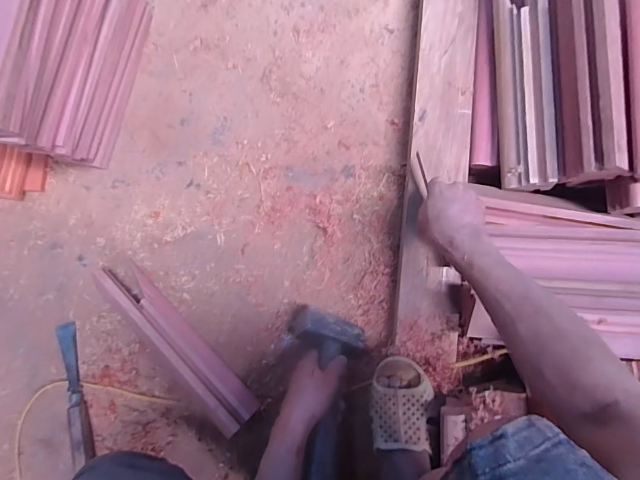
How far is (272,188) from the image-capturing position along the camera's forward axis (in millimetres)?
741

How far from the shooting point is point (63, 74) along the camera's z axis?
626 mm

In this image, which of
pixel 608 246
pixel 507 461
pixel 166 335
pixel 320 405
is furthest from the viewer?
pixel 166 335

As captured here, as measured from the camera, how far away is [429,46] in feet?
2.229

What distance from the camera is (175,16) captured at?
81.7cm

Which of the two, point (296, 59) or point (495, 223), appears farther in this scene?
point (296, 59)

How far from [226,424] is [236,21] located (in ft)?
2.547

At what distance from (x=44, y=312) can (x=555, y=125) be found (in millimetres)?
965

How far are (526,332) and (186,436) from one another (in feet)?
1.993

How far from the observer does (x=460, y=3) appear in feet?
2.261

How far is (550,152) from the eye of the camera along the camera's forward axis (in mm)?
569

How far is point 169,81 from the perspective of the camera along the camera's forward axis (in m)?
0.791

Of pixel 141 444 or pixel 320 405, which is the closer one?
pixel 320 405

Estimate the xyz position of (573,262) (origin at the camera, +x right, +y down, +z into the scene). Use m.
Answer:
(0.383, 0.034, 0.577)

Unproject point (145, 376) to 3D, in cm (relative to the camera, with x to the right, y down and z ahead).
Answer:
(-32.6, 25.7, 71.7)

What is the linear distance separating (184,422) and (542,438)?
63.4 cm

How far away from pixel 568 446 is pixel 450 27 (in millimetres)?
678

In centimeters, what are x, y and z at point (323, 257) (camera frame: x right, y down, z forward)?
(0.7, 3.2, 70.7)

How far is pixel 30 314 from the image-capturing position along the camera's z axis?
756 millimetres

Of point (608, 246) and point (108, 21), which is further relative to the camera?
point (108, 21)

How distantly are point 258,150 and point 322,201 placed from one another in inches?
6.50

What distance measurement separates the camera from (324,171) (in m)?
0.739

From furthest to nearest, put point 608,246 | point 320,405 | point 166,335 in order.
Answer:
1. point 166,335
2. point 608,246
3. point 320,405
